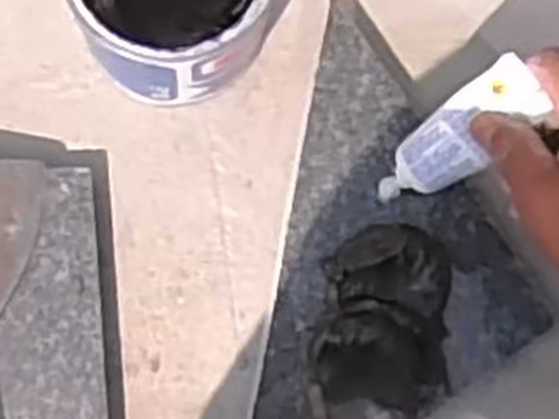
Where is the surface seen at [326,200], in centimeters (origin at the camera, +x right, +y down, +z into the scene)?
(2.4, -0.5, 57.0)

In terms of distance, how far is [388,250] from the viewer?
0.55m

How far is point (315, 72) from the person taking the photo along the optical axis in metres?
0.58

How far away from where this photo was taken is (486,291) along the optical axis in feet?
1.88

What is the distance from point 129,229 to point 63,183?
0.150ft

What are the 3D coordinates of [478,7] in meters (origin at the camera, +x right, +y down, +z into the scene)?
(0.110, -0.113, 0.607)

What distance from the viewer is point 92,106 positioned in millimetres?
588

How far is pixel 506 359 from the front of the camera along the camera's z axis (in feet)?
1.89

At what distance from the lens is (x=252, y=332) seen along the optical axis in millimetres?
582

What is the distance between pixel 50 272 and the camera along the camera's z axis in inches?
21.90

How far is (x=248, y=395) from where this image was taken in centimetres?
57.5

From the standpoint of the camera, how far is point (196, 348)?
581 mm

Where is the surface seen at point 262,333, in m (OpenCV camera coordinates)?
(-0.010, 0.068, 0.576)

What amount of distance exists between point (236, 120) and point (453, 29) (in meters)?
0.13
